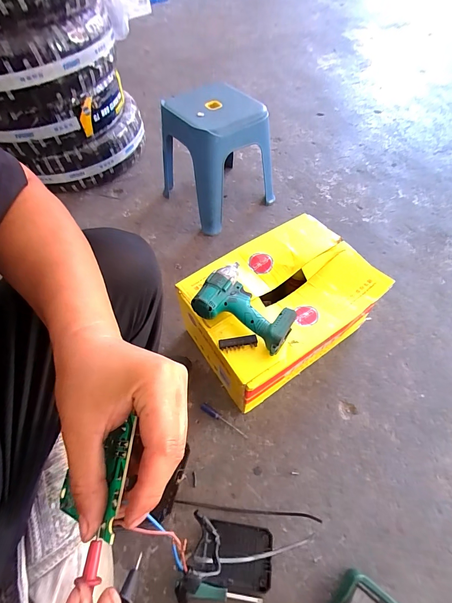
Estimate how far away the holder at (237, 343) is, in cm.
58.1
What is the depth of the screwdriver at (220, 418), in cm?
69.9
